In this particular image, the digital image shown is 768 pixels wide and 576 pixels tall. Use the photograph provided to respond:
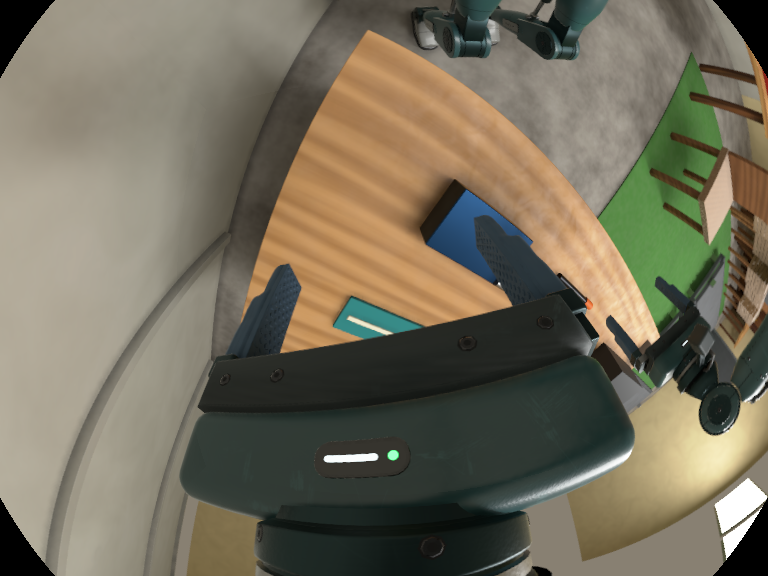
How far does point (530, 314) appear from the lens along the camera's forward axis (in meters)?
0.06

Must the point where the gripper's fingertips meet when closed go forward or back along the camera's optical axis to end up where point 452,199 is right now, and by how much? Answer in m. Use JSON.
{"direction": "forward", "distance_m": 0.194}

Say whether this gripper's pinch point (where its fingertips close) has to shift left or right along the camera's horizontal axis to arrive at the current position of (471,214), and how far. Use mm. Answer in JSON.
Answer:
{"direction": "right", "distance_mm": 123}

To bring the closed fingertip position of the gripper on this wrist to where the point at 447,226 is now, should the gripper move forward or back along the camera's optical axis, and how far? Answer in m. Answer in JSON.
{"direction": "forward", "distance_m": 0.202}

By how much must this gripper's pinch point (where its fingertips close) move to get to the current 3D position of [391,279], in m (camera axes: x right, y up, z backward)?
(0.015, -0.005, -0.326)

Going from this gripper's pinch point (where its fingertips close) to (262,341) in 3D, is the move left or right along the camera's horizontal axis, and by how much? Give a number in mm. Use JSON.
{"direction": "left", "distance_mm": 53}

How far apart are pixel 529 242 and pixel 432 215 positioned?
0.529 feet

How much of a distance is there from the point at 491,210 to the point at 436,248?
0.10 metres

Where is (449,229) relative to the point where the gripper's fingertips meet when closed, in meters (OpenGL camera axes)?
(0.093, 0.062, -0.205)

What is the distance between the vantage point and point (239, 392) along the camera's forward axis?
63 millimetres

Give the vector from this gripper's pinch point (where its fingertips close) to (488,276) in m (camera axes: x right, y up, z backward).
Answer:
(0.171, -0.001, -0.254)

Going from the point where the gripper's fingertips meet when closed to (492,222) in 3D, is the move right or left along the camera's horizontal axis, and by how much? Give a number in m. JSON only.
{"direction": "right", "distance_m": 0.058}

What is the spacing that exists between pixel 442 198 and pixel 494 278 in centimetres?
15.5

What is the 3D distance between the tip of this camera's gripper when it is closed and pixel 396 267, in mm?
312

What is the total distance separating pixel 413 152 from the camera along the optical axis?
0.34m

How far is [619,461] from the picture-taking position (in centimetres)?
2.7

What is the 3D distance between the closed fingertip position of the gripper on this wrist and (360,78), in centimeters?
29.4

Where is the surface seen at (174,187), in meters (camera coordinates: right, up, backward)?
(-0.567, 0.272, -0.518)

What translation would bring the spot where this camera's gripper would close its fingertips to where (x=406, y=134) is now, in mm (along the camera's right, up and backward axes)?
(33, 197, -177)

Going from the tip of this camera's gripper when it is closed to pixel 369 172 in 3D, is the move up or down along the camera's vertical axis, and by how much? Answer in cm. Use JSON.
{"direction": "up", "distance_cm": 15.0}
